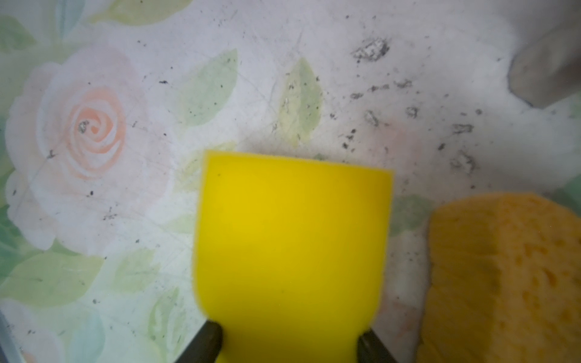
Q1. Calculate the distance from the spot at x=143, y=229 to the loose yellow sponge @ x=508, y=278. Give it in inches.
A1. 6

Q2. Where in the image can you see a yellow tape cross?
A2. Not in frame

